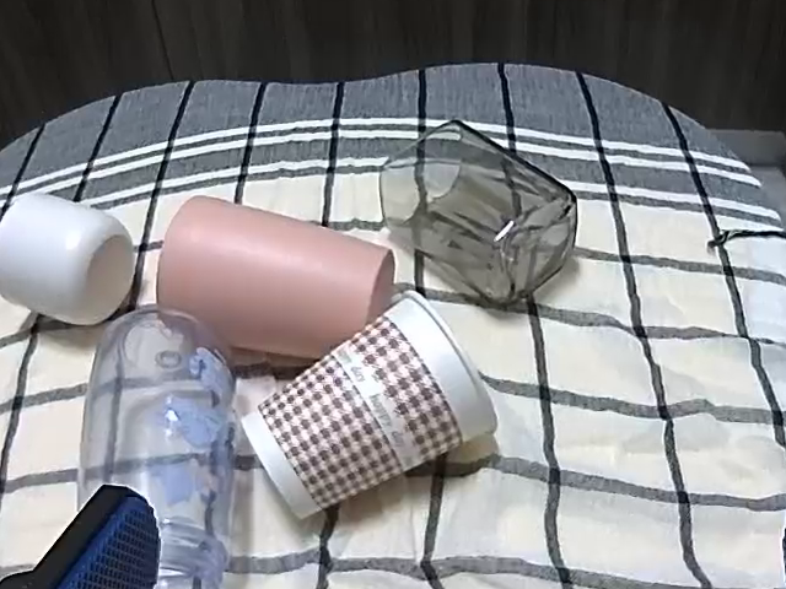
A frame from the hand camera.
Pulling a blind down over this picture from the top, which disappears first: the white cup near [65, 255] or the checked paper cup near [367, 421]?
the white cup
Suppose the checked paper cup near [367, 421] is dragged straight away from the white cup near [65, 255]. Which way does it move in the camera's view, left or right?
right
If rows were numbered upward starting from the bottom edge, which of the pink cup near [273, 291] or the checked paper cup near [367, 421] would be in a lower-numbered row?
the checked paper cup
Suppose the robot spins its wrist half a turn around the camera's viewing axis. Would the white cup near [65, 255] then appear right or left of the pink cup near [273, 291]?
right
If the image were mistakenly rotated a full 360 degrees, which side of centre would the pink cup near [273, 291] land on, right or left?
left
